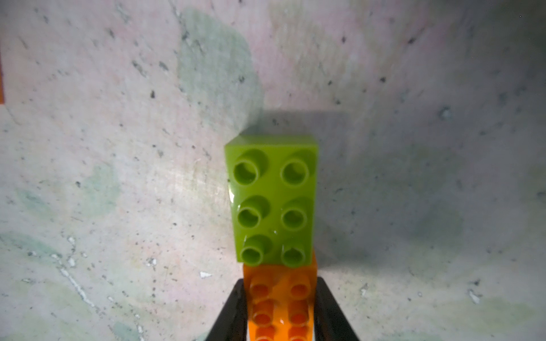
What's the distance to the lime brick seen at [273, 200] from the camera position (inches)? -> 2.7 inches
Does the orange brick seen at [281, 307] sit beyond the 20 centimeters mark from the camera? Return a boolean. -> false
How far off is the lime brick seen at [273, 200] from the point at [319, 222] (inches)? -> 1.4 inches
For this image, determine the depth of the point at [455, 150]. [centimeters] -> 7.7 centimeters
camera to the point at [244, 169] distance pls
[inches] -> 2.6 inches
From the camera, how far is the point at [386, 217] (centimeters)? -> 9.0 centimeters
